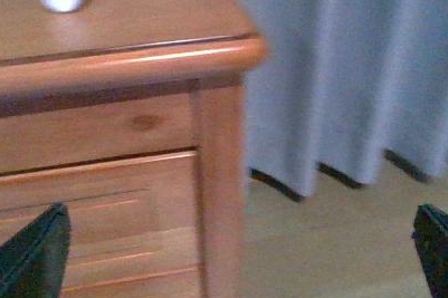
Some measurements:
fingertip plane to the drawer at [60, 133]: 0.205m
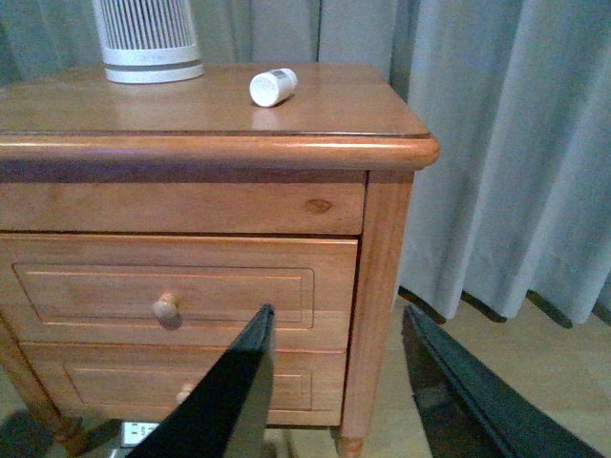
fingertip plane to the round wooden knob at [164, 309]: 0.214m
